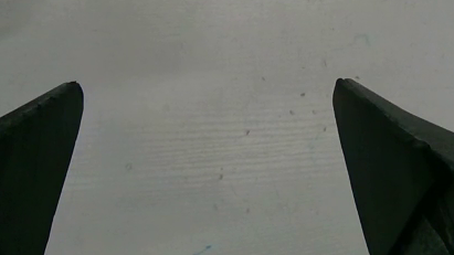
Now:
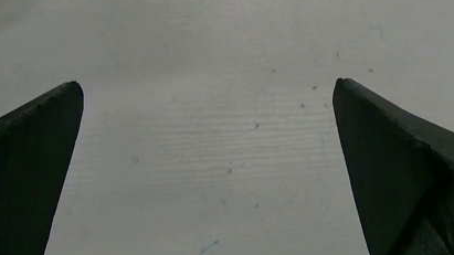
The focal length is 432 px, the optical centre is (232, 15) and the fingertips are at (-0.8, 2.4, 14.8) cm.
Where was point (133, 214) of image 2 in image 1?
[126, 220]
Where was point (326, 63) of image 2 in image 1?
[314, 70]
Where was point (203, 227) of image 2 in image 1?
[196, 233]
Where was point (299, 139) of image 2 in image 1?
[289, 145]
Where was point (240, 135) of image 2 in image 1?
[231, 142]
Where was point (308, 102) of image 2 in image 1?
[297, 108]
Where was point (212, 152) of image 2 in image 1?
[204, 159]
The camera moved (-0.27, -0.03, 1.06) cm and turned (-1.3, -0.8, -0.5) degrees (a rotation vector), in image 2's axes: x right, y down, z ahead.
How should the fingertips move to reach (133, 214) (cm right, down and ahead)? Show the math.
In image 1: (126, 220)
Lens distortion: small
Without the rotation = (126, 220) rotated by (1.3, 0.8, 0.5) degrees = (132, 207)
Disparity in y = 207 − 214 = -7 px, too small to triangulate
Depth by eye ≈ 28.4 cm
Right of the camera = (x − centre x) × depth ÷ focal length = (133 − 232) × 28.4 ÷ 432 = -6.5 cm
Down from the camera = (y − centre y) × depth ÷ focal length = (214 − 15) × 28.4 ÷ 432 = 13.1 cm
Offset = (right, down, depth) − fingertips = (-6.5, 13.1, 28.4) − (-0.8, 2.4, 14.8) = (-5.7, 10.7, 13.6) cm
Would the fingertips close on that exact spot? no
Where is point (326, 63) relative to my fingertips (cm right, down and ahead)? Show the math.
In image 1: (314, 70)
Lens distortion: small
Without the rotation = (314, 70) rotated by (1.3, 0.8, 0.5) degrees = (320, 61)
Disparity in x = 320 − 326 = -6 px, too small to triangulate
Depth by eye ≈ 31.6 cm
Right of the camera = (x − centre x) × depth ÷ focal length = (326 − 232) × 31.6 ÷ 432 = 6.9 cm
Down from the camera = (y − centre y) × depth ÷ focal length = (63 − 15) × 31.6 ÷ 432 = 3.5 cm
Offset = (right, down, depth) − fingertips = (6.9, 3.5, 31.6) − (-0.8, 2.4, 14.8) = (7.7, 1.1, 16.8) cm
Would the fingertips close on that exact spot? no
